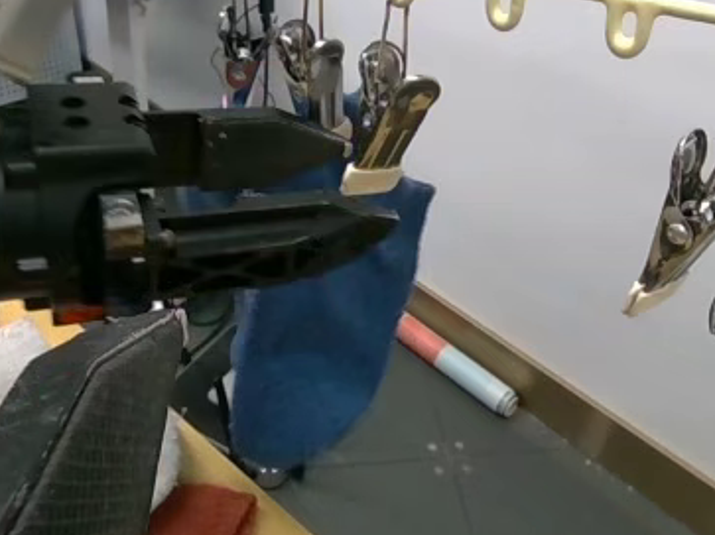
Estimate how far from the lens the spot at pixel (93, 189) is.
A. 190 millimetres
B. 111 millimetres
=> A.
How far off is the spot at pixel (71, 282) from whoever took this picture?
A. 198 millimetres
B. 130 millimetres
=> A.
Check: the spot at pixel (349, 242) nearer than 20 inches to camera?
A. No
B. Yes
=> B.
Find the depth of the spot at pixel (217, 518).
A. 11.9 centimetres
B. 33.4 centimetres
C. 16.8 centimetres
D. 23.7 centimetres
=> B.
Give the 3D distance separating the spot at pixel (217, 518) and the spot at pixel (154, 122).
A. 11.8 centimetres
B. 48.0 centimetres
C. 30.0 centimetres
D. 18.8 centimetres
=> D.
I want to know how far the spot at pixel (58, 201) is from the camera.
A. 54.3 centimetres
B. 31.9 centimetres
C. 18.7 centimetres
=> C.
